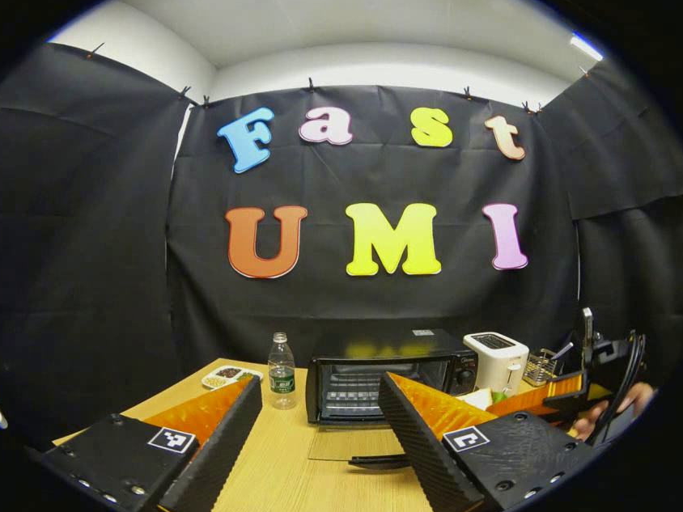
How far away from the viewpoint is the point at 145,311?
27.54 inches

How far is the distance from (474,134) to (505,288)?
0.77 m

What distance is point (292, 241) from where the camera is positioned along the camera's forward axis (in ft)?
2.94

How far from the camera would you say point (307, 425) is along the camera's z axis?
0.42m

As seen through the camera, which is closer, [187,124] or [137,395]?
[137,395]

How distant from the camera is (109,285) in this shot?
0.58 meters

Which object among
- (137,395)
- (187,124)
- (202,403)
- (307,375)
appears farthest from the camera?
(187,124)

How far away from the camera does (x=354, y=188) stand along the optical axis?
0.93 meters

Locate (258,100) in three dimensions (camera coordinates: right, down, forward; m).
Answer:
(-0.378, -0.861, 0.994)

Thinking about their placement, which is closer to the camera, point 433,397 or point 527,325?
point 433,397

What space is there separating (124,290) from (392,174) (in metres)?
1.07

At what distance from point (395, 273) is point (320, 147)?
0.62 metres

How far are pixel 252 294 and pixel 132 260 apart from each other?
46.4 centimetres

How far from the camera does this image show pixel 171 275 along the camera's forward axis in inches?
33.05

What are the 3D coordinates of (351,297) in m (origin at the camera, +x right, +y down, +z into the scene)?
(0.035, 0.157, 0.860)

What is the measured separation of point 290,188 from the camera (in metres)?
0.93

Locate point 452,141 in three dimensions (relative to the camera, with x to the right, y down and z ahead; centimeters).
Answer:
(49.3, -56.7, 95.9)

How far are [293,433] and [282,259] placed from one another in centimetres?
63.7

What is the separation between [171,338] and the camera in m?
0.78

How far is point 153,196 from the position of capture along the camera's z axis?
30.06 inches

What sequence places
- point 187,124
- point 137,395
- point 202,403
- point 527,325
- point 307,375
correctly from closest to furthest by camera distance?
point 202,403 < point 307,375 < point 137,395 < point 527,325 < point 187,124

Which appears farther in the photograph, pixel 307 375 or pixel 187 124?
pixel 187 124

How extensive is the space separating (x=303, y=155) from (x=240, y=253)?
494 mm
